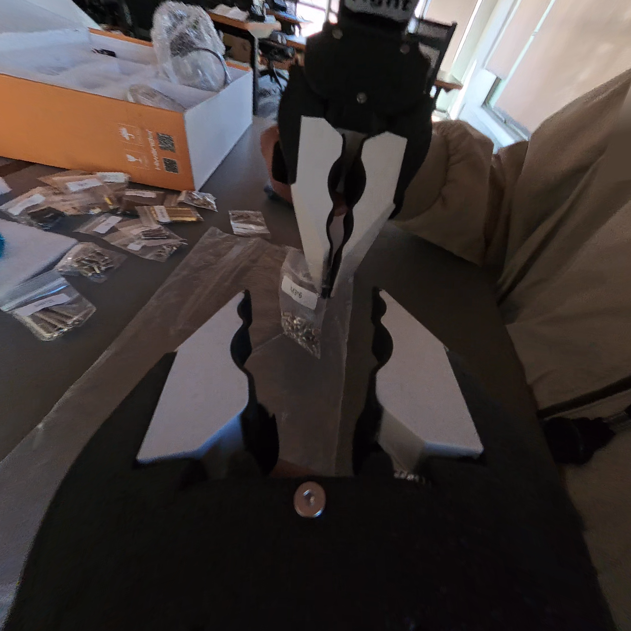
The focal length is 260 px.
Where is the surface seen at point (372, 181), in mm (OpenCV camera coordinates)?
(32, -75, 149)

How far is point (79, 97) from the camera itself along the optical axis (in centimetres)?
26.7

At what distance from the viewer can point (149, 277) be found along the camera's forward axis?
0.791 ft

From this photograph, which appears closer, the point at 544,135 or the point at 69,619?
the point at 69,619

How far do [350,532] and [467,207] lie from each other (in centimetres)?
34.0

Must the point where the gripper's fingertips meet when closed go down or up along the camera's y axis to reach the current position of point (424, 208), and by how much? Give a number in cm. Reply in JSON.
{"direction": "up", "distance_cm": 11.0}

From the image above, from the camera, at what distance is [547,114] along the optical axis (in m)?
2.512

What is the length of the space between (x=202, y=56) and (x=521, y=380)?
0.602m

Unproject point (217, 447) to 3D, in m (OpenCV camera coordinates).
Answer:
(-0.024, 0.032, 0.064)

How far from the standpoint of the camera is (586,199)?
0.777 feet

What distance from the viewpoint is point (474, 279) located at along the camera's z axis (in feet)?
1.107

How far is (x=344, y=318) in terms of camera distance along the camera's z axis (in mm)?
253

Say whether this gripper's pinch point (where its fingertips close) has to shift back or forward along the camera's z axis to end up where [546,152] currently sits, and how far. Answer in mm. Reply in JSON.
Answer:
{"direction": "forward", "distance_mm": 110}

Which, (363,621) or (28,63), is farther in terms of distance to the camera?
(28,63)

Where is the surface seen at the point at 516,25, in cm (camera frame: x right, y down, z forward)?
(250.2, -360.7, 329.6)

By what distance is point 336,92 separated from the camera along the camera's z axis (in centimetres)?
14.9

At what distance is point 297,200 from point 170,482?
0.137 meters

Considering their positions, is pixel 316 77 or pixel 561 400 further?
pixel 561 400

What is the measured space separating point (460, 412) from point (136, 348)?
0.697 ft

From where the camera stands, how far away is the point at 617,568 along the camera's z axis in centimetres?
15.3

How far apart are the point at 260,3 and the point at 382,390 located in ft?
10.321

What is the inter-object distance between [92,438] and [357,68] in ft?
0.681

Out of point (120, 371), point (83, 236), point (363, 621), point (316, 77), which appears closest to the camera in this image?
point (363, 621)

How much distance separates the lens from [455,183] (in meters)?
0.292

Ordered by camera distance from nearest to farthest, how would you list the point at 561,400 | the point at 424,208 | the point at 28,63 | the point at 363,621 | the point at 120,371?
the point at 363,621 → the point at 120,371 → the point at 561,400 → the point at 424,208 → the point at 28,63

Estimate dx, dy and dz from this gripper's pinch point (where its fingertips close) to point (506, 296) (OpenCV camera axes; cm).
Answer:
(22.9, -0.8, 16.4)

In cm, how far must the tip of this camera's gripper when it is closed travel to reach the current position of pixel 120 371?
14.9
